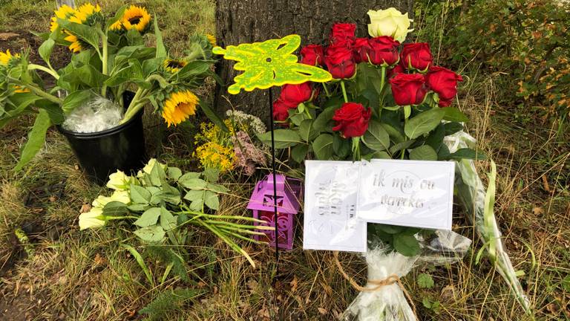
**Measure the width of the green stem at <223, 216> from the image.**
0.006 meters

**I'm curious how wide the pink lantern at <283, 209> is.**
0.098 meters

**how long the white card at <407, 193> in real life**
0.158 meters

